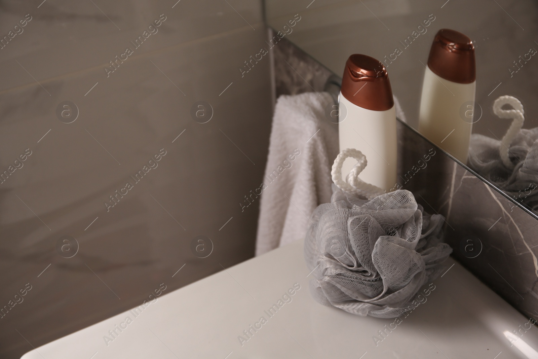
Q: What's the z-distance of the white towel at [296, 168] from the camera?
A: 29.7 inches
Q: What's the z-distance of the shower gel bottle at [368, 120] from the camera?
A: 20.5 inches
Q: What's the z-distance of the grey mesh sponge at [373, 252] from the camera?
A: 18.6 inches
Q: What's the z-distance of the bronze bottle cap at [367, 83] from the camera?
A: 19.8 inches
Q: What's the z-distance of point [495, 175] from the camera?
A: 19.3 inches
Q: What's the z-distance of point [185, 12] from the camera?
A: 28.3 inches
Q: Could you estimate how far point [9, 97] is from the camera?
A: 26.3 inches
